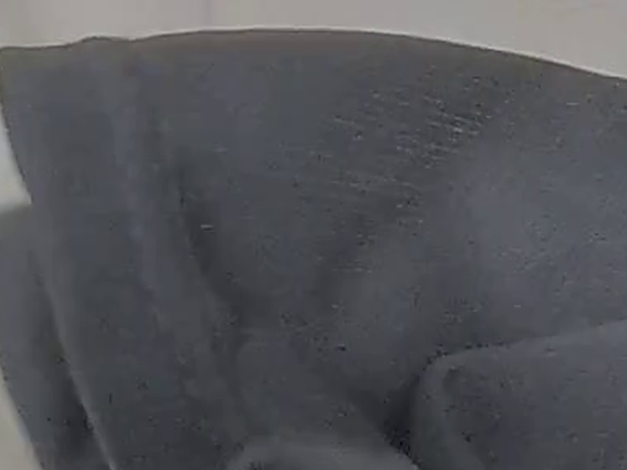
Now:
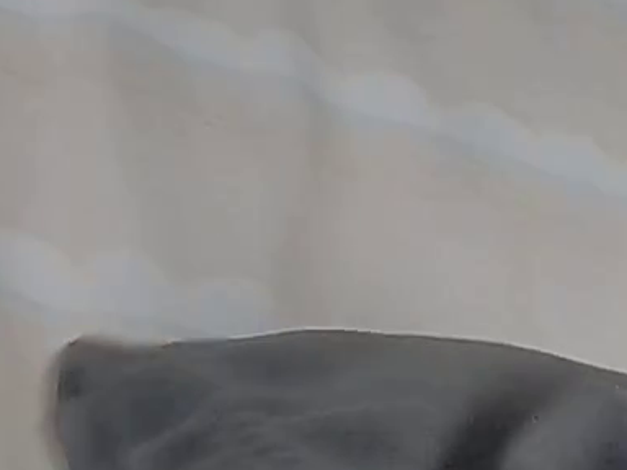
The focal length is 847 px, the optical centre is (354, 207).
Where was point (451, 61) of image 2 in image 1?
out of view
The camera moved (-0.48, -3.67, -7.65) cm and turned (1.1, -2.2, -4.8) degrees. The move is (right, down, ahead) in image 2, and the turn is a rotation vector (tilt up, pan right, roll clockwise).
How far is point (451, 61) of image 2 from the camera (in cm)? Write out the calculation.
In image 1: out of view, so can't triangulate
Depth by eye: about 24.7 cm
